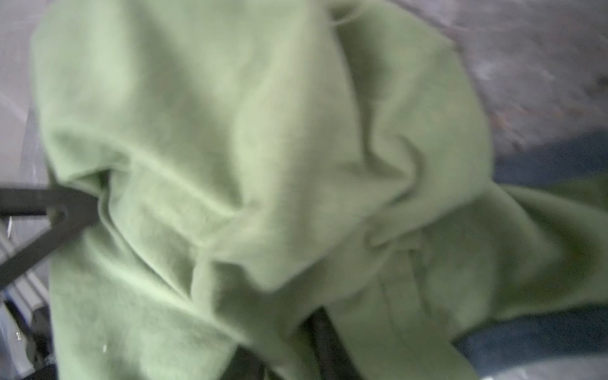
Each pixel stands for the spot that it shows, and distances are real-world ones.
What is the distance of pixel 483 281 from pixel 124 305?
0.18m

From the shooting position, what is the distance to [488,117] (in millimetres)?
106

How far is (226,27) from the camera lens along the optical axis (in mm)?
97

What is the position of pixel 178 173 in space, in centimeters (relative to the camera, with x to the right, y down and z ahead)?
(-5.0, -0.6, 9.2)

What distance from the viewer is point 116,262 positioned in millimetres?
112

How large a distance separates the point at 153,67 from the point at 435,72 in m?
0.14

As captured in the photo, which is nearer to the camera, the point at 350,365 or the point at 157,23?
the point at 350,365

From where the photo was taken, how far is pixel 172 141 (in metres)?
0.09

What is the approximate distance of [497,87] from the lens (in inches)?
4.12

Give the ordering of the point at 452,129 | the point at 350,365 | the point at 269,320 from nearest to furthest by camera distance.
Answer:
the point at 350,365 → the point at 269,320 → the point at 452,129

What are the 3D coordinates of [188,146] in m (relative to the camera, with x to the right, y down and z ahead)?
(-0.045, -0.017, 0.093)

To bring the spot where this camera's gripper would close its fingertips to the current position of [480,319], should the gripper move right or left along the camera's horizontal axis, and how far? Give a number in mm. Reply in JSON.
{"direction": "right", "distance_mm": 96}

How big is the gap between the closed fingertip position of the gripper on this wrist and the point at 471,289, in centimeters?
9.3

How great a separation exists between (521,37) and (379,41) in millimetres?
67

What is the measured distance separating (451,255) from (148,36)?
18.1 centimetres

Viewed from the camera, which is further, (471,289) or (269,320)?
(471,289)

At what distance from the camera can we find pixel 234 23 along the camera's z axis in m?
0.10

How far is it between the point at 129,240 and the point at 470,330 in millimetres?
176

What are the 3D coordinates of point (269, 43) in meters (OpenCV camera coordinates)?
(-0.010, -0.059, 0.092)

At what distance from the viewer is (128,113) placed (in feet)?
0.32

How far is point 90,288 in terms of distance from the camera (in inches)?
4.56

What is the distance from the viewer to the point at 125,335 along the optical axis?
10.8 centimetres

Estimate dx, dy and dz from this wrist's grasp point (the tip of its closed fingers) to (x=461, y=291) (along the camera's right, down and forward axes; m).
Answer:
(0.087, -0.002, 0.014)

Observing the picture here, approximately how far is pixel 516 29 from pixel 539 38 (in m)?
0.01

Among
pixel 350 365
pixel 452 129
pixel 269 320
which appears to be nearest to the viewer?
pixel 350 365

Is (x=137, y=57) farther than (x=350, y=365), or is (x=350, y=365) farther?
(x=137, y=57)

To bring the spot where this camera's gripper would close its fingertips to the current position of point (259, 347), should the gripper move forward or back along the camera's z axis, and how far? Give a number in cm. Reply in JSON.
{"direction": "back", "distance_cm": 2.6}
